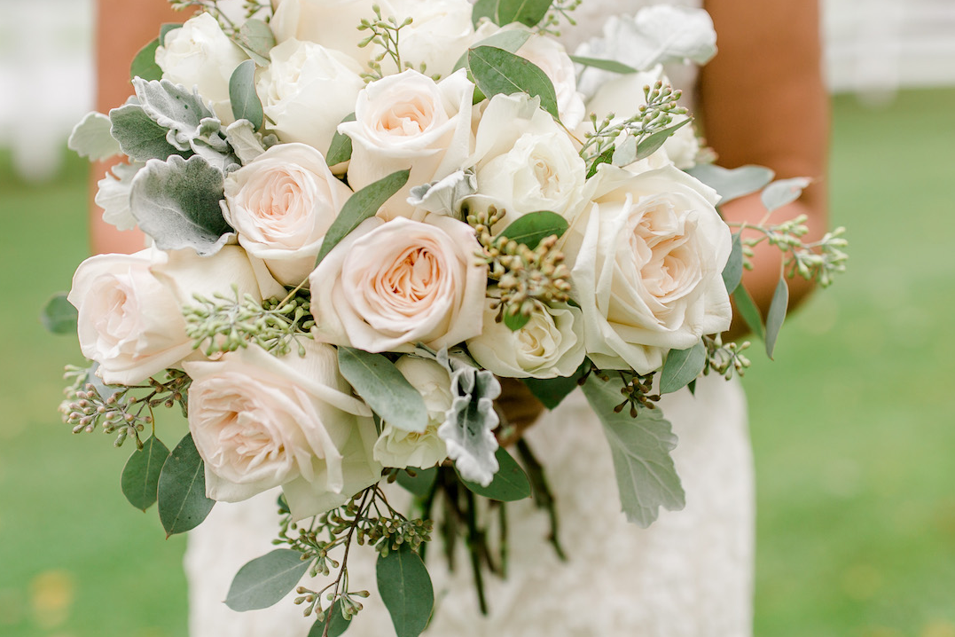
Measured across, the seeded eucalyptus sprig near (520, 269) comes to 1.6 inches.
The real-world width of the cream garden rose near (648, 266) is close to 3.8 inches.
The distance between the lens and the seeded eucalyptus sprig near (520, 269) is 28.8 inches.
